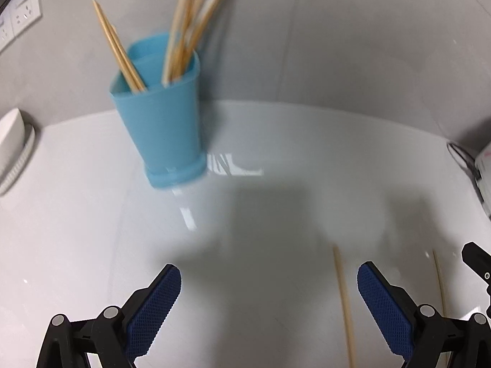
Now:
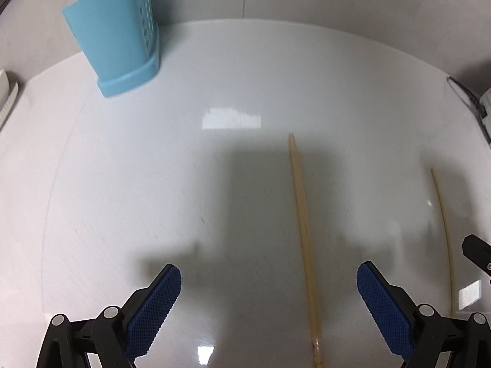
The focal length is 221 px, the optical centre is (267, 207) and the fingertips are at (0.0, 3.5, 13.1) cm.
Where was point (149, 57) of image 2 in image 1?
[199, 155]
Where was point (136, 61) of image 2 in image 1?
[188, 160]
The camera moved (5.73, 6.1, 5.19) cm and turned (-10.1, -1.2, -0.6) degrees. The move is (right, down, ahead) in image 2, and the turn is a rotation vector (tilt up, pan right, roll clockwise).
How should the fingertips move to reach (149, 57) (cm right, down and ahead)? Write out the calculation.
Match in image 1: (199, 155)
Lens distortion: too large to triangulate
Depth by eye ≈ 17.7 cm
Right of the camera ≈ -13.2 cm
Down from the camera ≈ -16.8 cm
From the fingertips = (right, down, depth) - fingertips = (-13.2, -16.8, 17.7) - (0.0, 3.5, 13.1) = (-13.2, -20.3, 4.6) cm
Would the fingertips close on that exact spot? no
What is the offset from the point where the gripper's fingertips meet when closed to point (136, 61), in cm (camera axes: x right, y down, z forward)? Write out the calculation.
Match in image 1: (188, 160)
Lens distortion: too large to triangulate
Depth by eye ≈ 16.6 cm
Right of the camera ≈ -14.0 cm
Down from the camera ≈ -15.7 cm
From the fingertips = (right, down, depth) - fingertips = (-14.0, -15.7, 16.6) - (0.0, 3.5, 13.1) = (-14.0, -19.2, 3.5) cm
Would the fingertips close on that exact spot? no
